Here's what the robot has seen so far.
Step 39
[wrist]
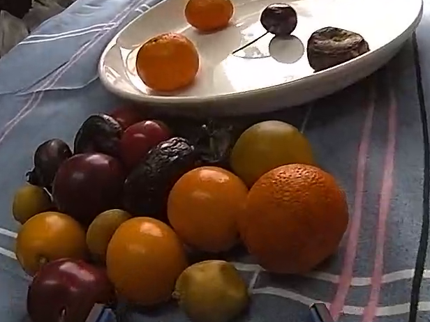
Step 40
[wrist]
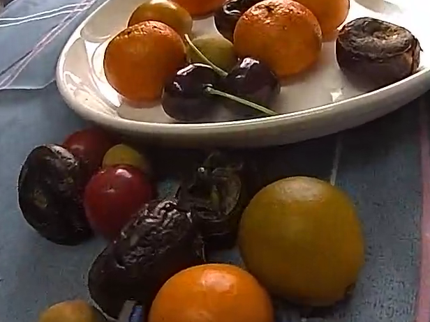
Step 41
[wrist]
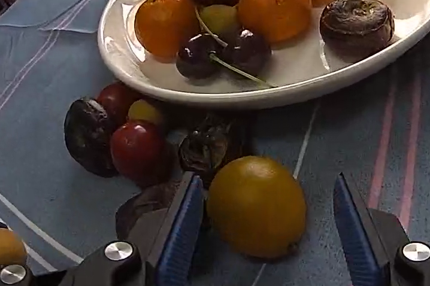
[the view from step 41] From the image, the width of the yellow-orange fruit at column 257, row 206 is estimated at 4 centimetres.
